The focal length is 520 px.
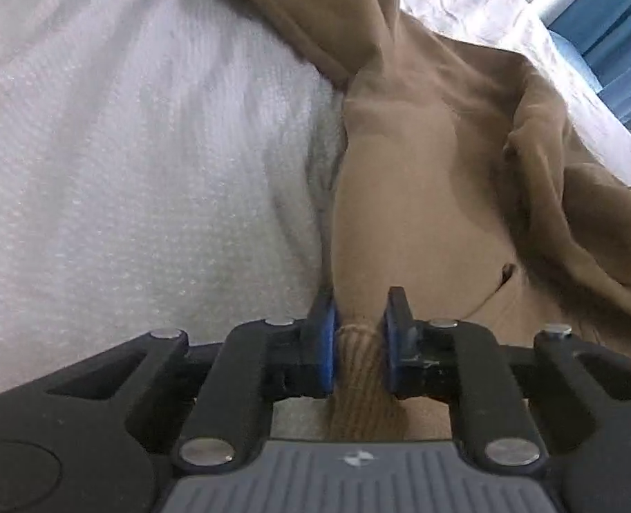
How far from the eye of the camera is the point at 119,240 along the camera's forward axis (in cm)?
24.7

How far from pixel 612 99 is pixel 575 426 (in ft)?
5.899

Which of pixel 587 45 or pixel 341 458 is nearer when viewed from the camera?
pixel 341 458

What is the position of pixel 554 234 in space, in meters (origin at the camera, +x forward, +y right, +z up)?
(0.355, 0.176, 0.013)

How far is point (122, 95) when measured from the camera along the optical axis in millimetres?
289

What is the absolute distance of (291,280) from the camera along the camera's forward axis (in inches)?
11.42

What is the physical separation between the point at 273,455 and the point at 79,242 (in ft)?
0.659

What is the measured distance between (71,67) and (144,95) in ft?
0.166

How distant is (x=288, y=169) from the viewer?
0.336 meters

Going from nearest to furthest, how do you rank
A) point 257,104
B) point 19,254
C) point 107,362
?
point 107,362, point 19,254, point 257,104

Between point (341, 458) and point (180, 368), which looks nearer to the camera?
point (341, 458)

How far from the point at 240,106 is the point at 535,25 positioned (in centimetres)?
73.8

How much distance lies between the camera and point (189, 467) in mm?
64

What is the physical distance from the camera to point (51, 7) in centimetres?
28.4

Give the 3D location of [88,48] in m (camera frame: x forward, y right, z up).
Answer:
(0.289, -0.147, 0.126)

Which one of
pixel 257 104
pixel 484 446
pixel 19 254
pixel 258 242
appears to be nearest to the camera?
pixel 484 446

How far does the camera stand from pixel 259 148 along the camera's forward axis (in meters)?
0.331

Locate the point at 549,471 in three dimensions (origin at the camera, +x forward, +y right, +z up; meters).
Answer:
(0.061, 0.031, -0.031)

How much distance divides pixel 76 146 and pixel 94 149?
11 millimetres

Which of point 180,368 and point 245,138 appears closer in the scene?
point 180,368

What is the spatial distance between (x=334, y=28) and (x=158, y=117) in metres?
0.180

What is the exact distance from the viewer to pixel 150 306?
0.780 ft

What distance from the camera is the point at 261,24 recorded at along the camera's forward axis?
0.413 meters
